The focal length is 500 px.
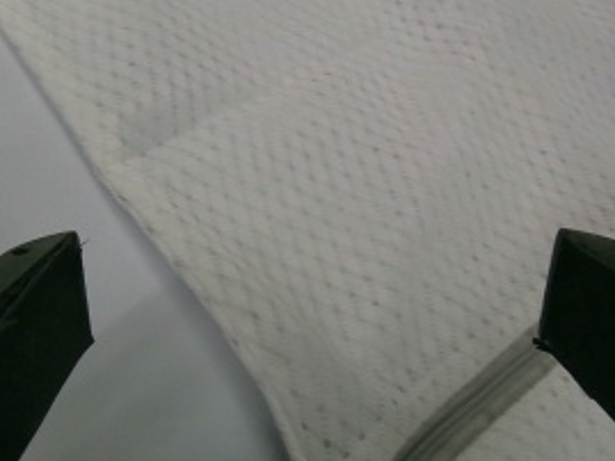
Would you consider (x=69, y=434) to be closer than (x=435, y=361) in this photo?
Yes

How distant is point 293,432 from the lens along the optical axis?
0.131 meters

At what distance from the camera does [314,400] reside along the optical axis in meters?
0.135

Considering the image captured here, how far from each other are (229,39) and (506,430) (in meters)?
0.151

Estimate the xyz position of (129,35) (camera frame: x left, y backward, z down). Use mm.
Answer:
(60, -160, -66)

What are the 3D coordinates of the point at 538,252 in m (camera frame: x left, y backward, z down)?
(-0.076, -0.171, 0.007)

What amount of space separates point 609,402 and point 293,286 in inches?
3.19

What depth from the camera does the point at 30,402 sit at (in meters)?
0.072

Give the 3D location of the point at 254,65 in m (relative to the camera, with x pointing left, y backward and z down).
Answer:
(0.019, -0.170, -0.058)

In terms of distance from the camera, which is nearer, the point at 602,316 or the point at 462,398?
the point at 602,316

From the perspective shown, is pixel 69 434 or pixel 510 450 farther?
pixel 510 450

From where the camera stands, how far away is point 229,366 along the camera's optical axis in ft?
0.433

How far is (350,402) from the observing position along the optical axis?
0.449 ft

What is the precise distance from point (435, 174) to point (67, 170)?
0.386 feet

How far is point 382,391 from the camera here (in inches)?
5.50

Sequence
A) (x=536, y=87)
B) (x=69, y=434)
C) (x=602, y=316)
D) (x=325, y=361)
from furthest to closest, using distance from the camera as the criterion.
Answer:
(x=536, y=87)
(x=325, y=361)
(x=69, y=434)
(x=602, y=316)

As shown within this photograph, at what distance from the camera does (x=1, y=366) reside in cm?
6.5

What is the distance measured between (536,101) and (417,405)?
127mm

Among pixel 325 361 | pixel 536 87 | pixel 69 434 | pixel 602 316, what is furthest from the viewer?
pixel 536 87

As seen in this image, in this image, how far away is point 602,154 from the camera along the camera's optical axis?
0.649 feet

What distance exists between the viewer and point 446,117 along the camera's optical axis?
0.600ft

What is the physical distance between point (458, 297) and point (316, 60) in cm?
9.5

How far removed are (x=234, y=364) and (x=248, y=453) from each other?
0.022 meters
